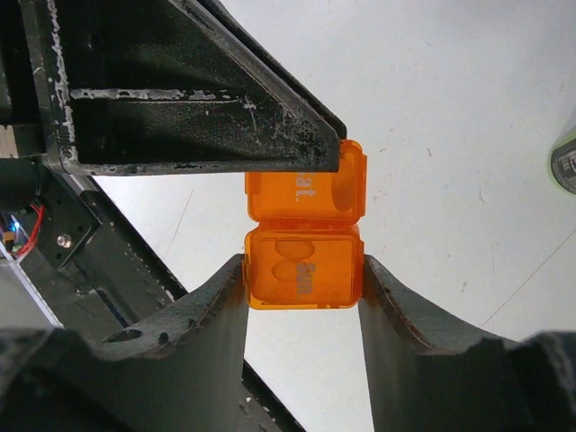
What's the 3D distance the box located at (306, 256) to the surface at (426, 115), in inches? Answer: 9.1 inches
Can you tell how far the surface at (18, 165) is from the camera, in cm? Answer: 39.5 centimeters
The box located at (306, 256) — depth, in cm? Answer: 12.7 centimeters
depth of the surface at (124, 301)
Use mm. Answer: 393 millimeters
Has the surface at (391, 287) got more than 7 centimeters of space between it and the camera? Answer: yep
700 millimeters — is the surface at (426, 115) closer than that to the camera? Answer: yep
